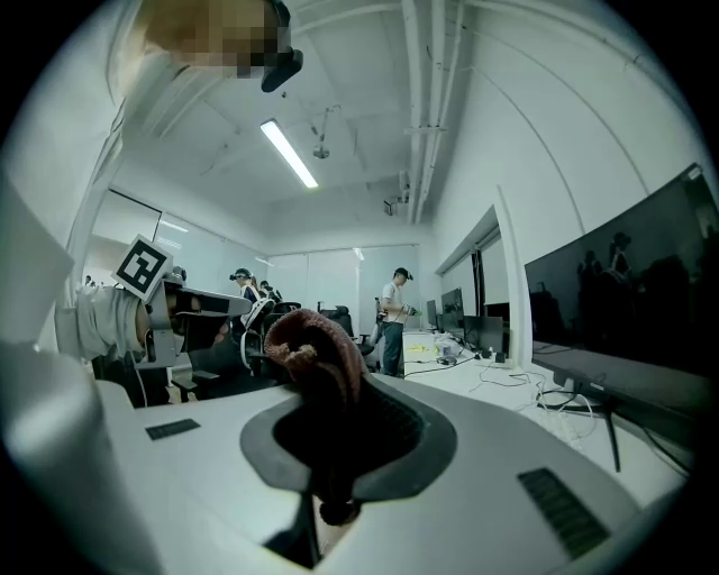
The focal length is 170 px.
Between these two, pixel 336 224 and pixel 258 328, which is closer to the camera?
pixel 258 328

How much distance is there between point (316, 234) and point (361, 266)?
1287 millimetres

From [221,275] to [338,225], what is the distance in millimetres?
2567

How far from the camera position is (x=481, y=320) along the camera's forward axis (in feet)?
3.480

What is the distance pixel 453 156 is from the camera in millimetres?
1492

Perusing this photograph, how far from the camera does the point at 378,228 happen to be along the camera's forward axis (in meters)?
3.362

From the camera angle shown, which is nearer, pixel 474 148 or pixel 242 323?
pixel 474 148

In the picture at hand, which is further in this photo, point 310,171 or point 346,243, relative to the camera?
point 346,243

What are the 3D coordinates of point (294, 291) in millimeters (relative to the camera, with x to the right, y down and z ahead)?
(-1363, 24, 3651)

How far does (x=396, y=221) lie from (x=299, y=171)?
6.800 feet

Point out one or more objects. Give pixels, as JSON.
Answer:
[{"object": "cloth", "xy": [321, 354]}, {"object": "monitor", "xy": [630, 303]}]

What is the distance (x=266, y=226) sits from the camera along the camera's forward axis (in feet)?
12.635

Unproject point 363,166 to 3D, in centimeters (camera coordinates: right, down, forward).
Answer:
(13.2, -226.9, 271.1)

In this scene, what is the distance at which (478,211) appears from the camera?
3.780ft

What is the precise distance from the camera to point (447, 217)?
2049 millimetres

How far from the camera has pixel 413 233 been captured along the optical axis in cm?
318.6

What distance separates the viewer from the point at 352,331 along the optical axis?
3.014 m

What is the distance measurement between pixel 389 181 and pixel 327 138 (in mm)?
1512
